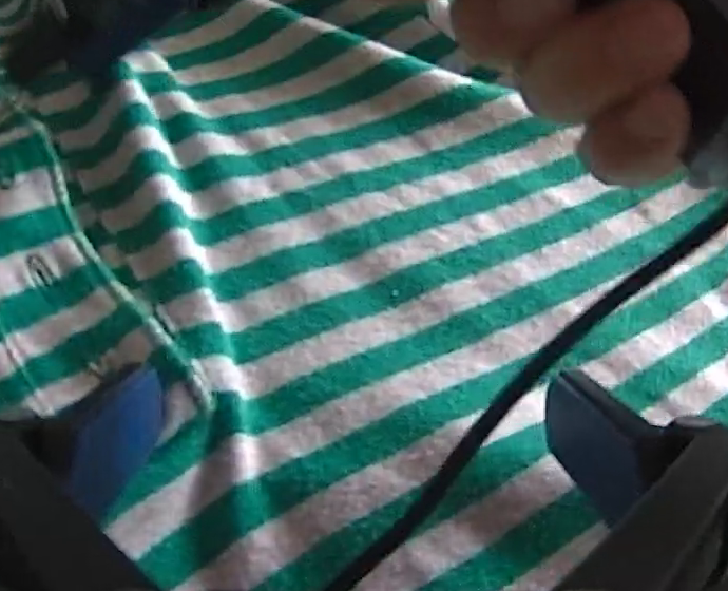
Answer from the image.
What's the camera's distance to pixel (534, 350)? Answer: 20.5 cm.
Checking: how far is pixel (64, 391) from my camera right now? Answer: 17.3 cm.
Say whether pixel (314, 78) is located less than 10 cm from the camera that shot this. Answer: No.
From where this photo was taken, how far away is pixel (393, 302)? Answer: 20.9 cm.
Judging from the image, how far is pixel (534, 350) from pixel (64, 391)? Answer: 11.8 cm.
